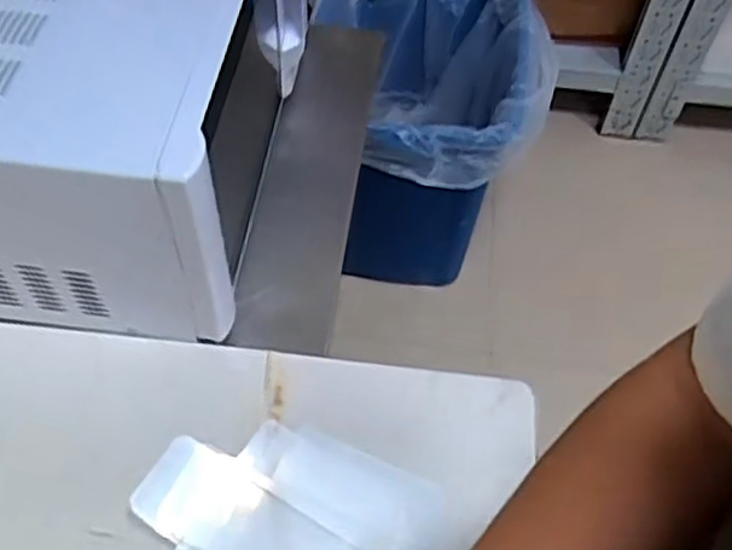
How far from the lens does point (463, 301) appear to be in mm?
2038

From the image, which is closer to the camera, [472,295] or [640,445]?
[640,445]

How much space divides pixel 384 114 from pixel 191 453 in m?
1.314

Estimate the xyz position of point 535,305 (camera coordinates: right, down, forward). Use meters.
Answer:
(0.431, 0.073, 2.108)

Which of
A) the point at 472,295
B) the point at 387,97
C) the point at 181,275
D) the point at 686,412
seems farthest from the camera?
the point at 472,295

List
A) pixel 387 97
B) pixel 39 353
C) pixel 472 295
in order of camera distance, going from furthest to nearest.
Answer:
pixel 472 295 > pixel 387 97 > pixel 39 353

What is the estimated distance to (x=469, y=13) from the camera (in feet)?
5.307

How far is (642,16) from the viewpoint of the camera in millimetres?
1728

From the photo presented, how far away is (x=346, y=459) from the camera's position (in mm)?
711

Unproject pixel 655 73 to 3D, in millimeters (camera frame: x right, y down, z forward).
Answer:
(651, -455, 1825)

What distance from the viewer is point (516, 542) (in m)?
0.471

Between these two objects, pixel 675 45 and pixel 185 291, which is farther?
pixel 675 45

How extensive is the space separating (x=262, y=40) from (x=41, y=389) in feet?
1.421

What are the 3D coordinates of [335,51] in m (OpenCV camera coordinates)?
(-0.044, -0.316, 1.137)

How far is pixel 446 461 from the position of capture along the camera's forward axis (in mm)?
714

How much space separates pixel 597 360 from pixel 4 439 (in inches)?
68.97

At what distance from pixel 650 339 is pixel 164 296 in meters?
1.744

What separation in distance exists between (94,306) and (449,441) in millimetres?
336

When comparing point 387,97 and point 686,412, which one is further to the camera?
point 387,97

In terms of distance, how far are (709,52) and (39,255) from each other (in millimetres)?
1561

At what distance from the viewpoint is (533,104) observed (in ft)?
4.237

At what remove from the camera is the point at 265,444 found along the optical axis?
2.329 feet

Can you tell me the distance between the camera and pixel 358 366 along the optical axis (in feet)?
2.483
